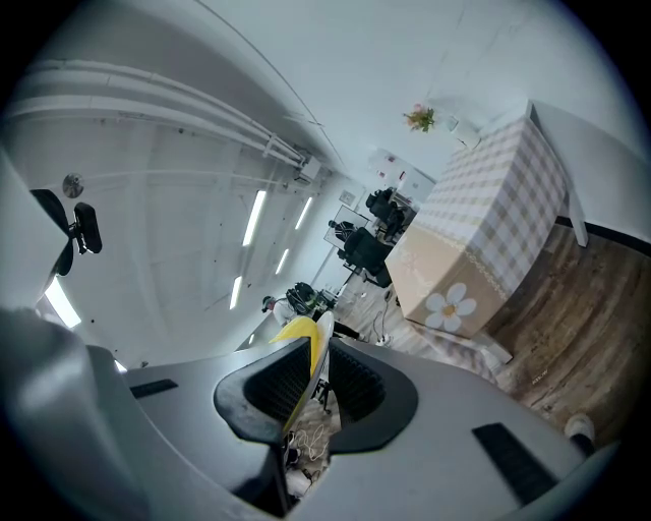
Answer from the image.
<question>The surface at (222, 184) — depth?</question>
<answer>251 centimetres</answer>
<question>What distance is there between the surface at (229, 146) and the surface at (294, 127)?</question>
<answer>121 centimetres</answer>
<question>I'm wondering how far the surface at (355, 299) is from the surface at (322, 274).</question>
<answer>172 centimetres</answer>
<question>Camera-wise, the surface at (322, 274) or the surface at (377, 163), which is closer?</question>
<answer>The surface at (377, 163)</answer>
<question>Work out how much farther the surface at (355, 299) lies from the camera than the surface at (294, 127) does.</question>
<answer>191 centimetres</answer>
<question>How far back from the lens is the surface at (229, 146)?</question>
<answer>209 centimetres</answer>
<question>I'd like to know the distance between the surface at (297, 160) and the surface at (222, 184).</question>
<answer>165 centimetres</answer>
